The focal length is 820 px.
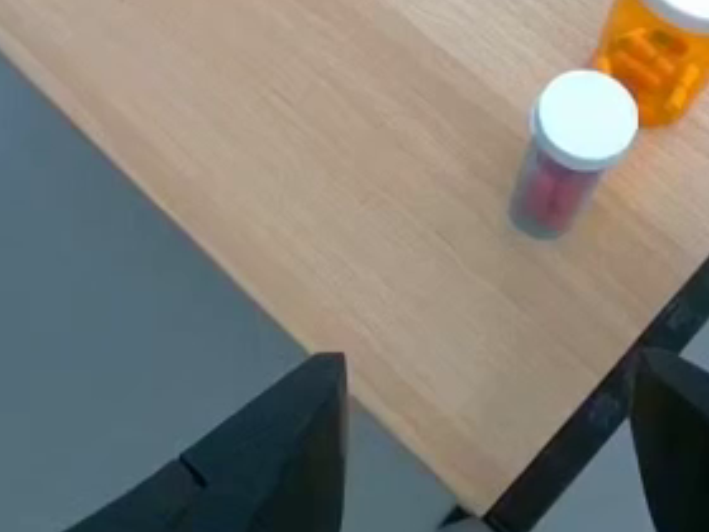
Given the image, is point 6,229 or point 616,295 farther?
point 6,229

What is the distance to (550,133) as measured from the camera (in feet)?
0.679

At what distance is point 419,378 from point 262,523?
0.183 meters

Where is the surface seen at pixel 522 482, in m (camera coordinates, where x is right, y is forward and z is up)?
(0.046, 0.220, -0.058)

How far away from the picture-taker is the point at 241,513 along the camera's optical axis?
66 millimetres

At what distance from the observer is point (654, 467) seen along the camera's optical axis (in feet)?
0.317

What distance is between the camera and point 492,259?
25.9 centimetres

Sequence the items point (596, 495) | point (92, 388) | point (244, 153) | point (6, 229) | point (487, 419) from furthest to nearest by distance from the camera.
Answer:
point (6, 229) → point (92, 388) → point (596, 495) → point (244, 153) → point (487, 419)

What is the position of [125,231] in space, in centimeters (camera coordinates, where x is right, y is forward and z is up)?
(-11.3, 42.5, 1.7)

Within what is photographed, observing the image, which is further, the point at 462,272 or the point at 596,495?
the point at 596,495

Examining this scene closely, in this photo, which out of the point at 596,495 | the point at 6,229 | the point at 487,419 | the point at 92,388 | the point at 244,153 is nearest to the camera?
the point at 487,419

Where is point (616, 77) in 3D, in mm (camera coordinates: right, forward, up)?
(87, 266, 62)

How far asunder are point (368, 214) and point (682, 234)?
10.2 centimetres

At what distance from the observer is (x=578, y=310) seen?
252 mm

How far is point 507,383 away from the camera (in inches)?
9.66

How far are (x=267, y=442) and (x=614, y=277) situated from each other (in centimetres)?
19.8

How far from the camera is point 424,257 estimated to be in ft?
0.853

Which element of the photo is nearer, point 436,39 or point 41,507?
point 436,39

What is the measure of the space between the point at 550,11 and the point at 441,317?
0.396 feet

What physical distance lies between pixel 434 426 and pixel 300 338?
0.159 feet

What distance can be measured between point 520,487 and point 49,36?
215 mm

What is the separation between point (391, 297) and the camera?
0.841 ft

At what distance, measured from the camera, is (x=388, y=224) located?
0.868ft
